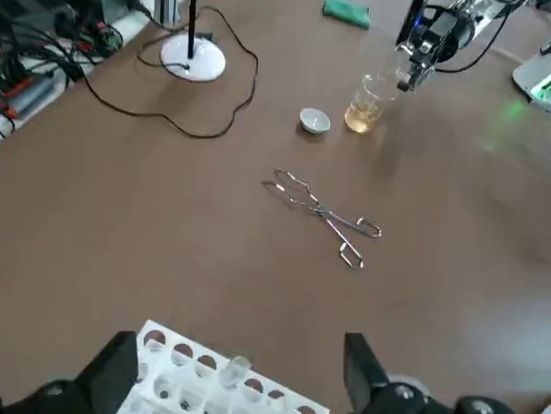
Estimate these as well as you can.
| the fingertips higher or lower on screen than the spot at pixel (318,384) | higher |
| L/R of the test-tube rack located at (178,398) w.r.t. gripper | left |
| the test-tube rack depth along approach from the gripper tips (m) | 0.179 |
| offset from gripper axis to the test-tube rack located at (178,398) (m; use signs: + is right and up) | [-0.078, -0.149] |
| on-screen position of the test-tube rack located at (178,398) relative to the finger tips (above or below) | below |
